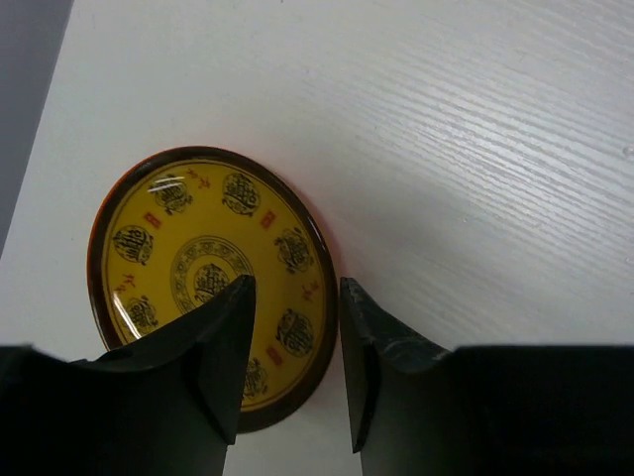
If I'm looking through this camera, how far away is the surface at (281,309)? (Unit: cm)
about 19 cm
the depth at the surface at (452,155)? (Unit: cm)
about 18 cm
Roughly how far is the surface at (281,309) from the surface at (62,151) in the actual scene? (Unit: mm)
about 174 mm
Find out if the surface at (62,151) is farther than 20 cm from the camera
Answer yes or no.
yes
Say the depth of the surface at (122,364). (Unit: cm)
about 6 cm
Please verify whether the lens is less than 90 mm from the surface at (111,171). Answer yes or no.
no
